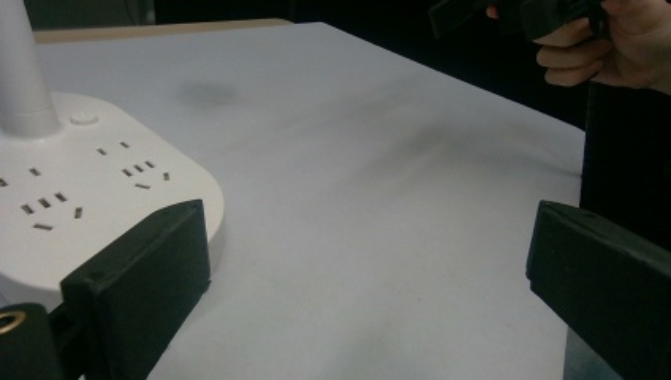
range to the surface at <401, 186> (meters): 0.286
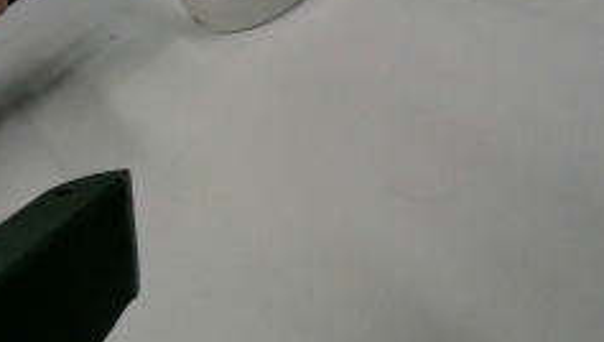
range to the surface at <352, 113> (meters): 0.256
